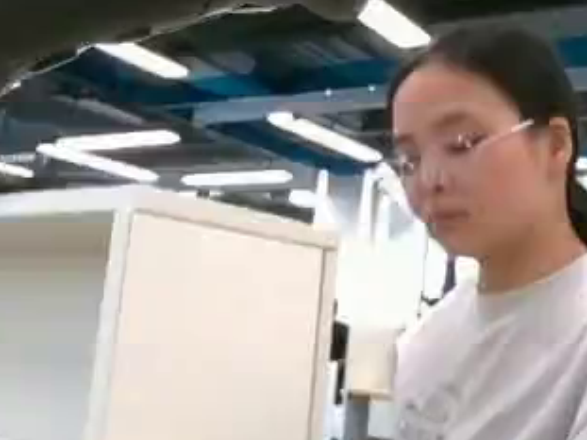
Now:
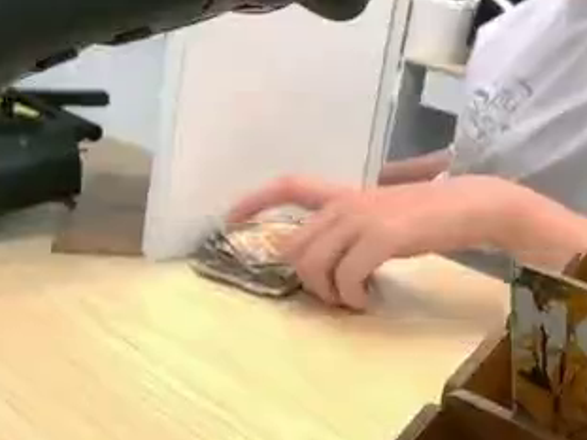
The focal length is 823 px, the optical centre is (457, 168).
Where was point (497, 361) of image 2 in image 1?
out of view
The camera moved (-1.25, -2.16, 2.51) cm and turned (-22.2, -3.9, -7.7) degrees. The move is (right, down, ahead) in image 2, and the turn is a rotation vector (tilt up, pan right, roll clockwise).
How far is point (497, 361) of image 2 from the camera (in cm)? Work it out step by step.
Match in image 1: out of view, so can't triangulate
Estimated depth ~ 16.1 cm
